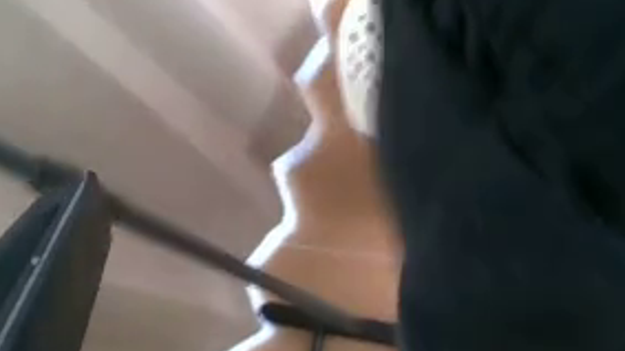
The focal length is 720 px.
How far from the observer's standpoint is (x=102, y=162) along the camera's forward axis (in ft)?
3.229

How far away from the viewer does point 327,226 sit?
4.774 feet

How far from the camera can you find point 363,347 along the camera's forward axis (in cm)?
133.6

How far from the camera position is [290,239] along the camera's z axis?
1.477 metres
